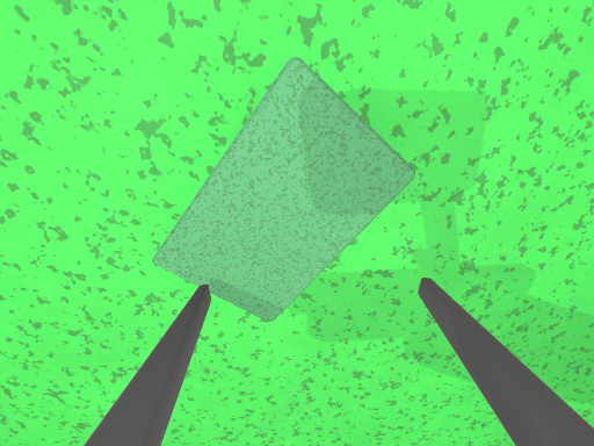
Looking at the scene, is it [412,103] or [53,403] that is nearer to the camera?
[412,103]

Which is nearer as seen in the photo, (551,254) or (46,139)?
(46,139)

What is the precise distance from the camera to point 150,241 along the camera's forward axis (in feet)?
0.40

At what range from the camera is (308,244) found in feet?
0.32

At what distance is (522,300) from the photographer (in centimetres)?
15.9

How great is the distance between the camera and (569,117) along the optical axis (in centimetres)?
11.2

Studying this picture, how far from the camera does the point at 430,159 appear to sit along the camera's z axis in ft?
0.38

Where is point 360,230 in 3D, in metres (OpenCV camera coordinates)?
(0.024, 0.003, 0.097)

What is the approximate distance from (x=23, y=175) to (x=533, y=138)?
0.705 feet

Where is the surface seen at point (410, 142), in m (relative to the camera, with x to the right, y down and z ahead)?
(0.048, -0.034, 0.111)

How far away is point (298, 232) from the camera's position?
95 millimetres

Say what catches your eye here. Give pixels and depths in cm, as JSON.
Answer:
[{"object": "sponge", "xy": [284, 196], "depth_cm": 8.9}]

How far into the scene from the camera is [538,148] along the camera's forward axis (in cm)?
11.7

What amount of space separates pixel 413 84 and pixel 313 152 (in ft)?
0.18

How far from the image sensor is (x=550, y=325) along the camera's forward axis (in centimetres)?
17.2

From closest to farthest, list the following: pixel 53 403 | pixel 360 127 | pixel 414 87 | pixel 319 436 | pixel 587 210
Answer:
1. pixel 360 127
2. pixel 414 87
3. pixel 587 210
4. pixel 53 403
5. pixel 319 436

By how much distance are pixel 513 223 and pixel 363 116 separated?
0.325ft

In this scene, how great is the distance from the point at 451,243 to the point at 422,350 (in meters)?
0.08
